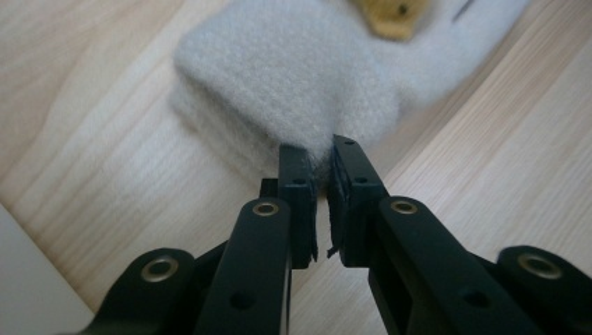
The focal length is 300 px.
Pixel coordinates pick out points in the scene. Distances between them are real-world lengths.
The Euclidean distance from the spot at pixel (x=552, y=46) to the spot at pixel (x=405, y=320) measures 18 cm.
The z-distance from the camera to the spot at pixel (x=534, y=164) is 14 cm.
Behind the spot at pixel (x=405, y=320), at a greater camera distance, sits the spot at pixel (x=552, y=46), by 10 cm.
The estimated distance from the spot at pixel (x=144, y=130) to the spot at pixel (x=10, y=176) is 6 cm.
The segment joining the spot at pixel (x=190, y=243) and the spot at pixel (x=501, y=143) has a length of 15 cm.
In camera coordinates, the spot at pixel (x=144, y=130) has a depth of 13 cm.
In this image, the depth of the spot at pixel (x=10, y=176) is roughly 13 cm.
